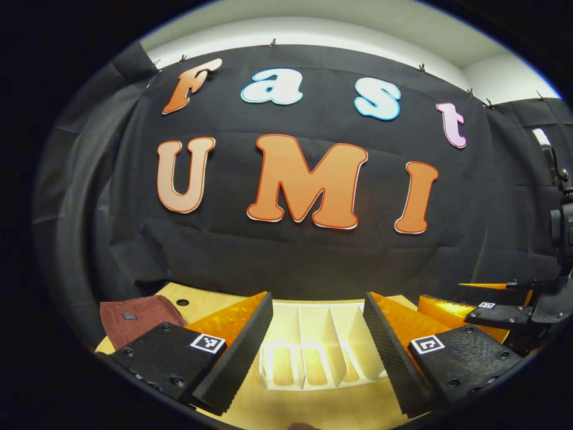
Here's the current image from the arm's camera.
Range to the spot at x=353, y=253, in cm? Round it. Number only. 64
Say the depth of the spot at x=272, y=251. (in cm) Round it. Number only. 66
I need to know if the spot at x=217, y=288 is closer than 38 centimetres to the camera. no
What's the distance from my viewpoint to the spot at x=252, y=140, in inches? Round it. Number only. 23
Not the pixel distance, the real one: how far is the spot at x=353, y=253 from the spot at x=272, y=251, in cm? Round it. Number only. 29
